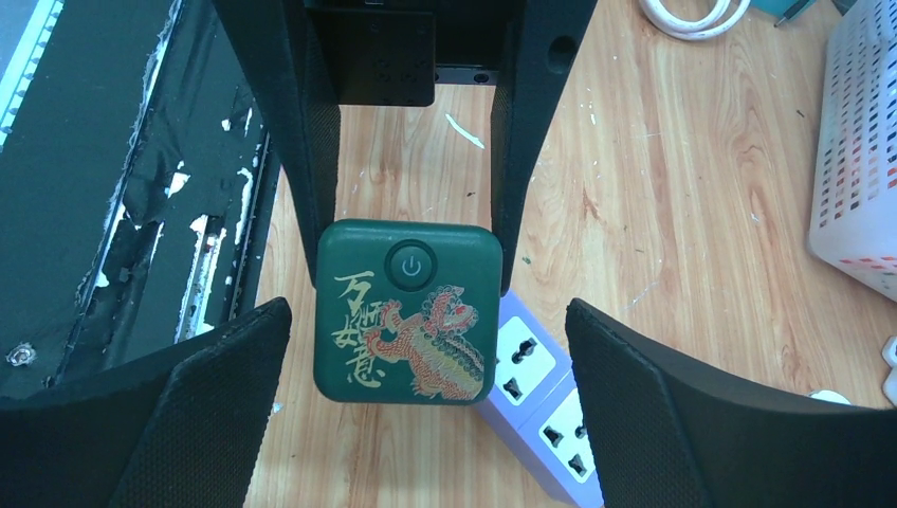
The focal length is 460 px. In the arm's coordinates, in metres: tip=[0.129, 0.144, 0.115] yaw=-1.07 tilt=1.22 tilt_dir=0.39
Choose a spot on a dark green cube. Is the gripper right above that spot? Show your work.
Dark green cube: at (409, 274)
Where the gripper would land: (425, 311)
Error right in the image ~ -0.010 m
Error up in the image ~ 0.007 m
Image right, in the arm's axes = (cos(yaw), sin(yaw)) = (cos(-1.07), sin(-1.07)) = (0.480, -0.877)
Image up, in the arm's axes = (-sin(yaw), cos(yaw)) = (0.877, 0.480)
Move = error right * image right + error up * image up = -0.010 * (0.480, -0.877) + 0.007 * (0.877, 0.480) = (0.001, 0.012) m
Goal = tip + move = (0.129, 0.144) + (0.001, 0.012) = (0.130, 0.156) m
Distance to move = sqrt(0.001**2 + 0.012**2) = 0.012 m
Lined up (within 0.02 m)? 0.012 < 0.02, so yes
